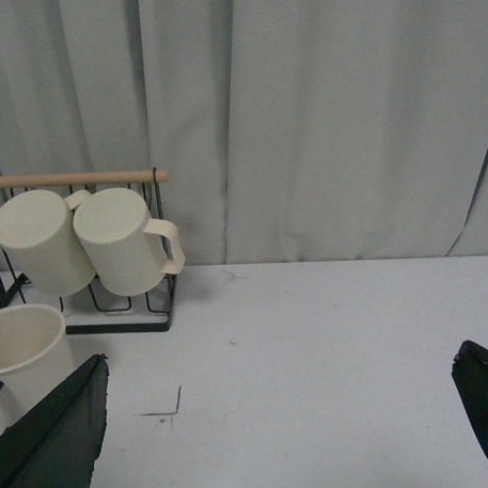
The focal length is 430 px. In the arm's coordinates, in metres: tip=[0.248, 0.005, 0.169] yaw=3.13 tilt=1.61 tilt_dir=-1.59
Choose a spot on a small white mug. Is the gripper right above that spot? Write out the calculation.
Small white mug: pixel (32, 229)
Going straight down, the gripper lands: below the picture
Offset right in the picture ~ -0.200 m
Offset up in the picture ~ 0.300 m
Picture right, in the arm's axes = (cos(yaw), sin(yaw)) = (cos(3.13), sin(3.13)) = (-1.000, 0.012)
Picture up, in the arm's axes = (-sin(yaw), cos(yaw)) = (-0.012, -1.000)
Move = offset right * picture right + offset up * picture up = -0.200 * (-1.000, 0.012) + 0.300 * (-0.012, -1.000) = (0.196, -0.302) m
Target = tip + move = (0.248, 0.005) + (0.196, -0.302) = (0.444, -0.297) m
Length of the move = sqrt(0.196**2 + (-0.302)**2) = 0.360 m
Lined up (within 0.02 m)? 0.360 >= 0.02, so no
